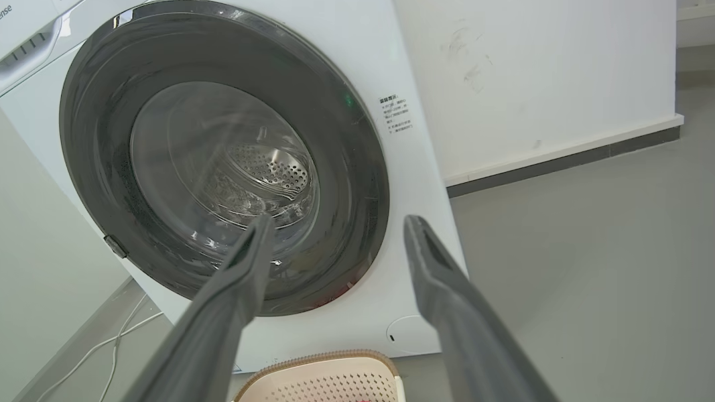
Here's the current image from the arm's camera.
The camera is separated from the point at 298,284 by 529 mm.
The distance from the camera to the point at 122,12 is 356 mm.
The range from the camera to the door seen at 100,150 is 462 mm.
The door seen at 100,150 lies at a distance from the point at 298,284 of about 363 mm.
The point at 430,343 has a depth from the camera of 631 mm.
